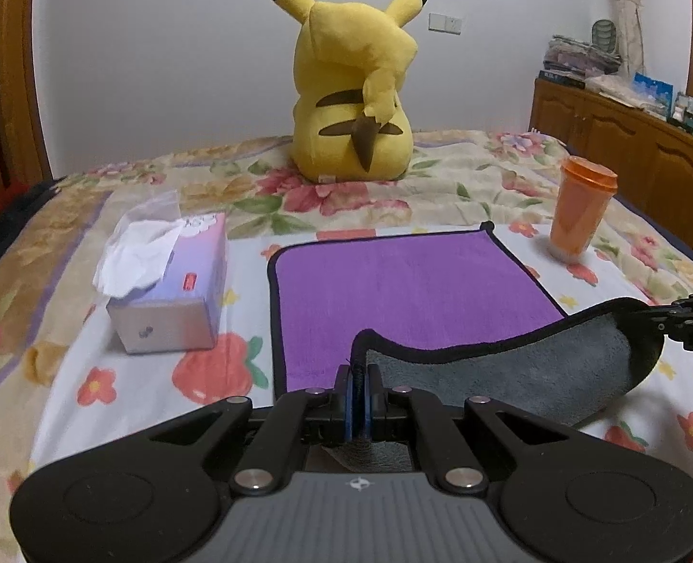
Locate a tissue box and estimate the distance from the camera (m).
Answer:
(167,290), 0.256 m

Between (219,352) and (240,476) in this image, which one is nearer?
(240,476)

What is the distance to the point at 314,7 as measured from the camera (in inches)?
18.52

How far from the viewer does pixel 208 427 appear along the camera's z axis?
8.3 cm

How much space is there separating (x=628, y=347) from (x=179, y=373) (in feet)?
1.17

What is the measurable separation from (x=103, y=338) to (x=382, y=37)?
577mm

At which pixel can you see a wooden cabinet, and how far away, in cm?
(646, 151), 97.3 cm

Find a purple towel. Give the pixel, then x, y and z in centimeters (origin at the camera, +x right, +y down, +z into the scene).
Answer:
[406, 290], at (6.0, 0.9, 35.3)

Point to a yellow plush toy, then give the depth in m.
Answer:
(358, 108), 0.570 m

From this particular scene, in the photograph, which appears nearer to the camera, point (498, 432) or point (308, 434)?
point (498, 432)

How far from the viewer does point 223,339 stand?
29.4 cm

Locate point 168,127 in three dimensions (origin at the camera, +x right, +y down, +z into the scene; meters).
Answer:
(-0.804, -0.694, 1.358)

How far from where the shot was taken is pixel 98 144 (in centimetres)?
129.0

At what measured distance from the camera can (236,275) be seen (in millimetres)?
373

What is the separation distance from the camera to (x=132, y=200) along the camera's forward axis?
575 mm

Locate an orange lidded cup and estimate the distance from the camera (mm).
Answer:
(581, 211), 374 mm

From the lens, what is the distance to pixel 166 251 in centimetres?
29.1

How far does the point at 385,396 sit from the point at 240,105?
5.205 ft

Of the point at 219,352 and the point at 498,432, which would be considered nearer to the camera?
the point at 498,432

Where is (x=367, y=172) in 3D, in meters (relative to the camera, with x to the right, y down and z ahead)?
(0.037, -0.195, 0.616)

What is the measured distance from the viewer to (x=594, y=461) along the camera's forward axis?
0.05 m

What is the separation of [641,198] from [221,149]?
1.54 m
